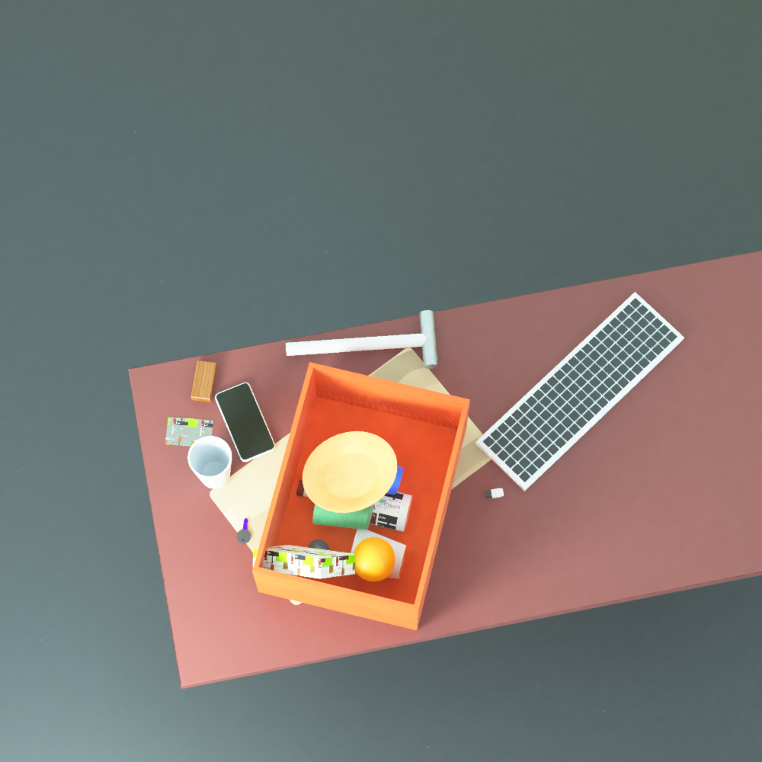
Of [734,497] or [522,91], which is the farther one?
[522,91]

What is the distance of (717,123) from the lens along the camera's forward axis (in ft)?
15.322

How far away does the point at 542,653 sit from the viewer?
426.3 cm

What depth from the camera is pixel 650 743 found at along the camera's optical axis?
419.9cm

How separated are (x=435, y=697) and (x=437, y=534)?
0.856m

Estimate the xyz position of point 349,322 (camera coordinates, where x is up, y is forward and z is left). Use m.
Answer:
(0.135, 4.512, 0.073)

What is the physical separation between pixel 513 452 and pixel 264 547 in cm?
52.4

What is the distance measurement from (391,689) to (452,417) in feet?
2.871

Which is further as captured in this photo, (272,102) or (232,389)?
(272,102)

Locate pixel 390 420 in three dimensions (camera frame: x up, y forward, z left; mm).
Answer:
(-74, 3687, -18)

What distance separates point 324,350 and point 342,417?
0.446ft

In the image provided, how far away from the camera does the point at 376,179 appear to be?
15.184 feet

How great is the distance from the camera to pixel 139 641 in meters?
4.276

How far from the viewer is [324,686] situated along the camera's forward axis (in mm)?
4243

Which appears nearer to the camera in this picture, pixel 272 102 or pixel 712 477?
pixel 712 477

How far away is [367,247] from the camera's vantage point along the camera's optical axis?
15.002 feet

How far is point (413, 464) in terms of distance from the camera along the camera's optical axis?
3659mm

